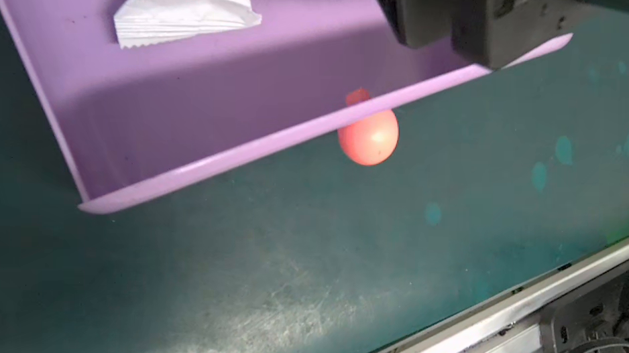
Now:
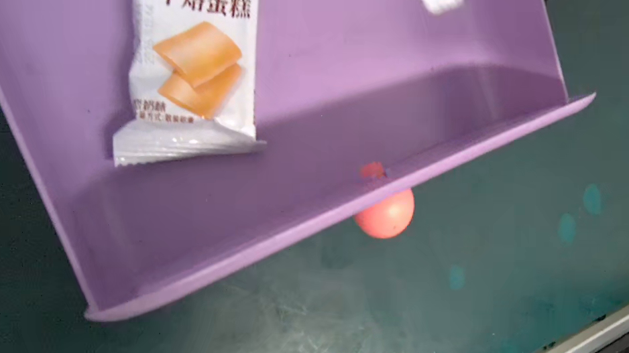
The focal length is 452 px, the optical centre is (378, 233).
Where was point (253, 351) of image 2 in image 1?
[235, 268]
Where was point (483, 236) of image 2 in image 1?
[459, 176]
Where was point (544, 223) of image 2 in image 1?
[518, 169]
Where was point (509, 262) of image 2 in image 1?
[484, 204]
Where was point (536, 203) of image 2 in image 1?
[511, 149]
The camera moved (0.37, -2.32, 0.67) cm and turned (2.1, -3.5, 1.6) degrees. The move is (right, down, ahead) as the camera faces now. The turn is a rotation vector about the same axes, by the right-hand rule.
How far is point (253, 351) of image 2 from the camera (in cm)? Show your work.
In image 1: (235, 268)
Lens distortion: small, but non-square pixels can throw off triangulation
Depth by eye: about 18.6 cm
